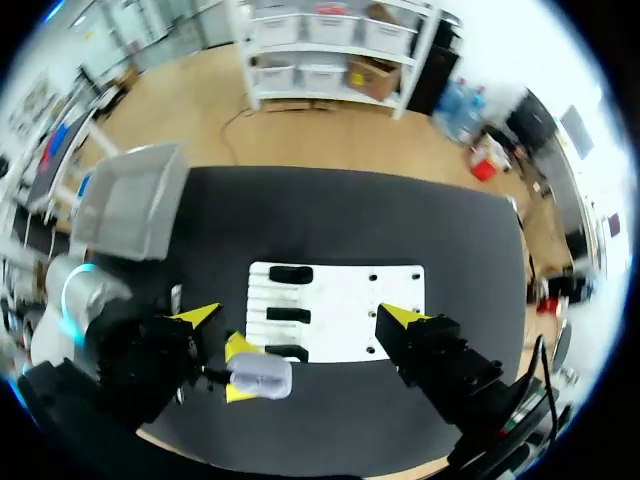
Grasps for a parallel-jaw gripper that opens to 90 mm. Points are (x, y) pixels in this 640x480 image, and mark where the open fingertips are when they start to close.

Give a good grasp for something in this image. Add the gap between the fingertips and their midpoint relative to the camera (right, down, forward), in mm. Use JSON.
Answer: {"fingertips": [[290, 292], [291, 261]], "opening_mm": 48, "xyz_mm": [-25, 67, 321]}

